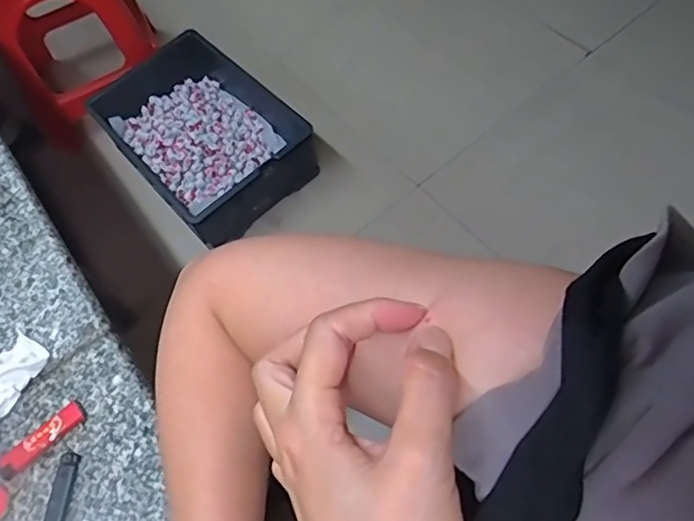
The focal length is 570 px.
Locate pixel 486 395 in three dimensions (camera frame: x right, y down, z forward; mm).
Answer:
(47, 45, 195)

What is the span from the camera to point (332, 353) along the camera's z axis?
0.202m

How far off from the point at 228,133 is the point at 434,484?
150.5cm

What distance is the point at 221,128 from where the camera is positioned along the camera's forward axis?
157.7 cm

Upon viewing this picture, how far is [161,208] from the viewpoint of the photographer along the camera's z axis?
1.558 metres

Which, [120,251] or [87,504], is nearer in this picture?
[87,504]

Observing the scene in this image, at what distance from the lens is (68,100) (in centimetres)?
166.8

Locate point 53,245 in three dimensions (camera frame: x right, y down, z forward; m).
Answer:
(-0.298, -0.015, 0.556)

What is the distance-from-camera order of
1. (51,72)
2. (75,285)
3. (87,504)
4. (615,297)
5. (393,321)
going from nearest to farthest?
(615,297), (393,321), (87,504), (75,285), (51,72)

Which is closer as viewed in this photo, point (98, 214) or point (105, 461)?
point (105, 461)

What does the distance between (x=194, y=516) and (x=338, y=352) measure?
15.7cm

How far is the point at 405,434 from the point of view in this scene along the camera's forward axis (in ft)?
0.589

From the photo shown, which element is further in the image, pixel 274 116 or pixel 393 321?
pixel 274 116

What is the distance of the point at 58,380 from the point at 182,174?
1079 mm

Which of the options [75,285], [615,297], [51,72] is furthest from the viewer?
[51,72]

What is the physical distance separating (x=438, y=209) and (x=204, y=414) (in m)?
1.253

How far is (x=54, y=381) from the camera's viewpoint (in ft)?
1.578

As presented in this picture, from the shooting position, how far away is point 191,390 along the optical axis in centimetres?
30.0

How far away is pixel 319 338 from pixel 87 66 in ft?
7.210

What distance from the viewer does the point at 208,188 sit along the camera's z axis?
1.486 metres

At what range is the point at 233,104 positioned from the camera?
5.422ft

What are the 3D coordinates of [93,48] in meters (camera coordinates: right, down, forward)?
(-0.921, -0.771, 1.981)

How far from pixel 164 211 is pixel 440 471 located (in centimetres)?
149.2
